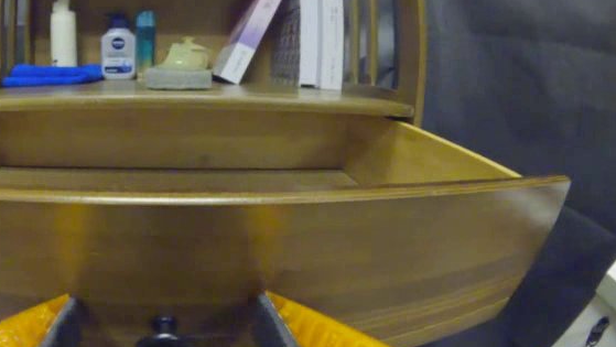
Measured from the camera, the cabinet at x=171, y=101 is 294 millimeters away.
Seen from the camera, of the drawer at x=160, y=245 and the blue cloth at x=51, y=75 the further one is the blue cloth.
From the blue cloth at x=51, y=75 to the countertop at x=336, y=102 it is 399 millimeters.
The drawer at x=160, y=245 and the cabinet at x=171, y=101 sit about 214 millimeters from each other.
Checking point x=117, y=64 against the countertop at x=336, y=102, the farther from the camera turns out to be point x=117, y=64.
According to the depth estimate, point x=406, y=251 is 170 millimeters from the camera.
